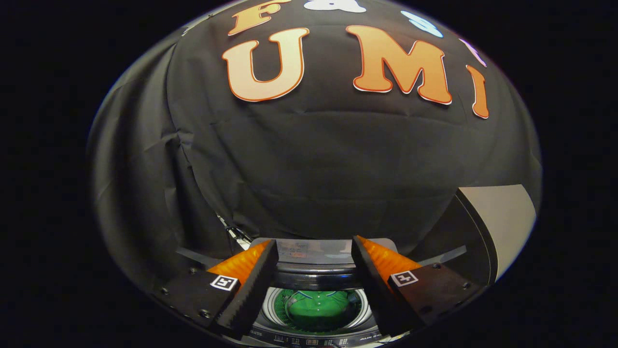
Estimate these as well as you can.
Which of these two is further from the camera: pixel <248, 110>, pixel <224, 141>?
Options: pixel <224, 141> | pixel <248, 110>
pixel <224, 141>

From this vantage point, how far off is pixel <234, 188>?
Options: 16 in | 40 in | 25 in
25 in

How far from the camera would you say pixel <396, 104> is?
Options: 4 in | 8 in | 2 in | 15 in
15 in

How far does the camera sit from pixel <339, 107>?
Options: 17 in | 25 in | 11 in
17 in

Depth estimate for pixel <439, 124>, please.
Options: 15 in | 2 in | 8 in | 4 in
15 in

